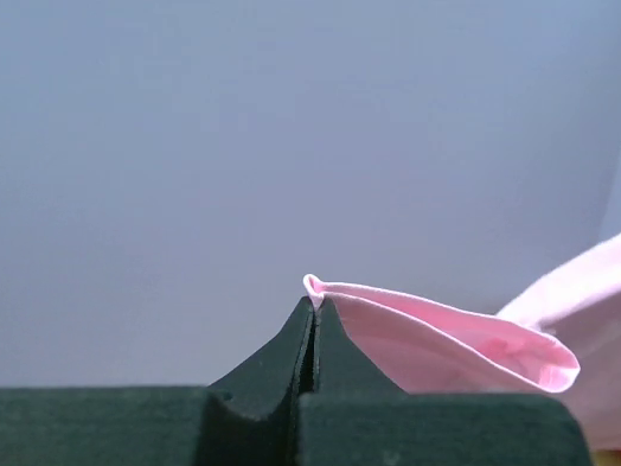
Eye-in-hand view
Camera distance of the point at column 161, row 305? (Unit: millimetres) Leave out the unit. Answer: 685
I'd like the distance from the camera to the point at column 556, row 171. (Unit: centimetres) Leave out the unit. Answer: 85.9
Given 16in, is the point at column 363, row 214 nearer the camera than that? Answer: no
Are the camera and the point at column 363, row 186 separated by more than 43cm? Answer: yes
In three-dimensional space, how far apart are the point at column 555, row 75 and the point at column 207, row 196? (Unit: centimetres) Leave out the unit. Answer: 61.9
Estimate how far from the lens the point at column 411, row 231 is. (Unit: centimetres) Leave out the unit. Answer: 79.3
